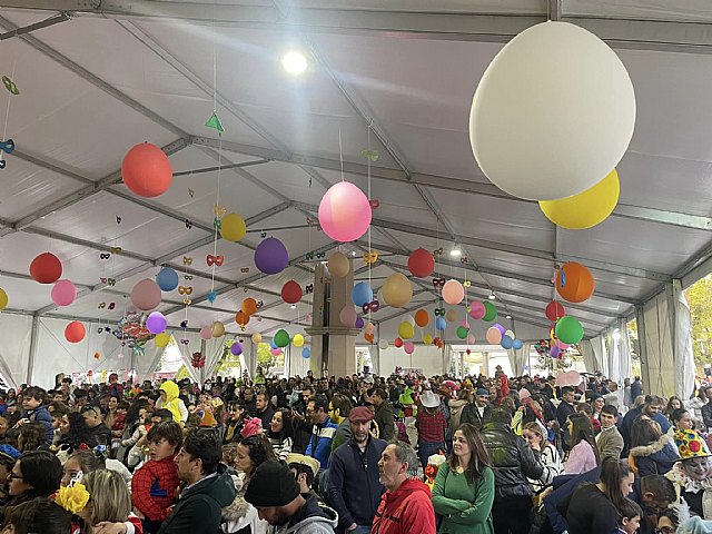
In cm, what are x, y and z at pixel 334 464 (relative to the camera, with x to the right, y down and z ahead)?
(-14, 124, 329)

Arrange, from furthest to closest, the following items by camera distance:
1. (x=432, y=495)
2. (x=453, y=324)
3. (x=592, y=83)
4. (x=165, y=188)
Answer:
1. (x=453, y=324)
2. (x=165, y=188)
3. (x=432, y=495)
4. (x=592, y=83)

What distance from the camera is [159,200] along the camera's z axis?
10.8 metres

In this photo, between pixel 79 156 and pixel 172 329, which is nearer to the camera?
pixel 79 156

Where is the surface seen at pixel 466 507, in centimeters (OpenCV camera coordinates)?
(59, 129, 279)

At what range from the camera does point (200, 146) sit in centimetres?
888

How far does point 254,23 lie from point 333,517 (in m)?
3.58

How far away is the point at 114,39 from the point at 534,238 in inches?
271

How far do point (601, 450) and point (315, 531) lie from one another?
2.58m

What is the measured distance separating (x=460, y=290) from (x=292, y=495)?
6.68 metres

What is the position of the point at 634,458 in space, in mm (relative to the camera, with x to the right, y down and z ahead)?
(1881, 1295, 3531)

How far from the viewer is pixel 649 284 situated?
9977mm

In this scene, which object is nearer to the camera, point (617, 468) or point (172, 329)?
point (617, 468)

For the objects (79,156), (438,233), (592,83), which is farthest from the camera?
(438,233)

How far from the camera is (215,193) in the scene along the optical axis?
428 inches

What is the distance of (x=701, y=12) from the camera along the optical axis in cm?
296

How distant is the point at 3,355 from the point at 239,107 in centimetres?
1105

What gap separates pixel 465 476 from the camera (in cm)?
291

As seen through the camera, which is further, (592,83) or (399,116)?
(399,116)

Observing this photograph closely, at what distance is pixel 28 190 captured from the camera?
9094 millimetres

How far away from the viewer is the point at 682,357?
8133 millimetres

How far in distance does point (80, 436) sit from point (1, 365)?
11.3 m

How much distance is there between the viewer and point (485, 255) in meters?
12.1
